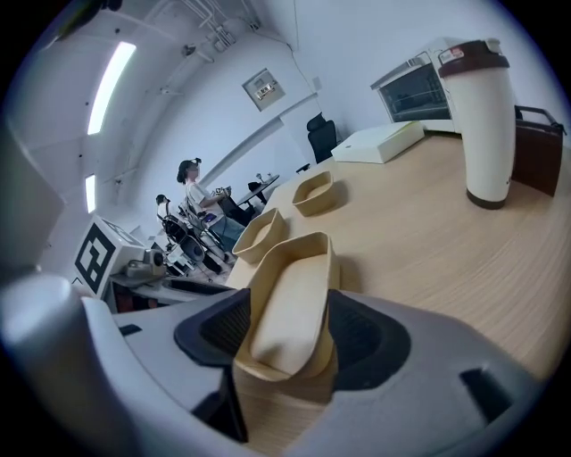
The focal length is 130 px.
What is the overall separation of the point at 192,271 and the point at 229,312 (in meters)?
4.196

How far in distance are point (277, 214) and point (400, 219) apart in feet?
0.865

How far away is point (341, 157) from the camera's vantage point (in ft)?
1.733

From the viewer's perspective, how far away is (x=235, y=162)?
2210 mm

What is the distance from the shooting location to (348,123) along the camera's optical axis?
4.686 feet

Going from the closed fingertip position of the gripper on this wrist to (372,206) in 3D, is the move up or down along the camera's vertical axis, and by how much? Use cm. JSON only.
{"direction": "up", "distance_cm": 8.6}

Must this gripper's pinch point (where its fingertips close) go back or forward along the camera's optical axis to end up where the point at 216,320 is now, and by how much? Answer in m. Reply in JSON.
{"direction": "back", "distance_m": 0.053}

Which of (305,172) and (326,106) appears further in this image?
(326,106)

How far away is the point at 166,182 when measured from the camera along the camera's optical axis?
2.440 meters

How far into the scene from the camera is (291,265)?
206mm

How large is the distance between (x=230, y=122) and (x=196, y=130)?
70.2 cm

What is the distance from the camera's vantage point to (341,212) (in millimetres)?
266

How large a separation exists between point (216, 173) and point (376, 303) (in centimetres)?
287.1

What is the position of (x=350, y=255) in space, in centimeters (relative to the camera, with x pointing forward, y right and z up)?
(17.6, 8.9, -4.4)

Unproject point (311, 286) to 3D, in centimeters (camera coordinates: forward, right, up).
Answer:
(14.8, 3.0, -7.4)

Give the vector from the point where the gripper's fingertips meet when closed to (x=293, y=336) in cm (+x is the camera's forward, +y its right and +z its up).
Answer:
(1.4, 1.5, -6.9)

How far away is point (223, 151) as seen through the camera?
2040mm

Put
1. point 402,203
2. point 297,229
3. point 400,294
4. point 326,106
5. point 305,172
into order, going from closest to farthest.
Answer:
point 400,294
point 402,203
point 297,229
point 305,172
point 326,106

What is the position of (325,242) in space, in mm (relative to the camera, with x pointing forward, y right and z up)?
(185, 55, -26)

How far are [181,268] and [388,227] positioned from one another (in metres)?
5.014

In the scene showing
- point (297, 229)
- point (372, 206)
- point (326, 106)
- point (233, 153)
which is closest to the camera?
point (372, 206)

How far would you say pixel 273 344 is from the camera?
11.7 cm

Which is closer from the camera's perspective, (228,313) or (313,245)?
(228,313)

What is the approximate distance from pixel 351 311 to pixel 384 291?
0.273ft

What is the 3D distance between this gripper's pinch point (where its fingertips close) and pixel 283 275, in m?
0.100

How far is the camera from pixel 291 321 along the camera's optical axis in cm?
14.2

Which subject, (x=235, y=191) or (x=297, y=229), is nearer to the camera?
(x=297, y=229)
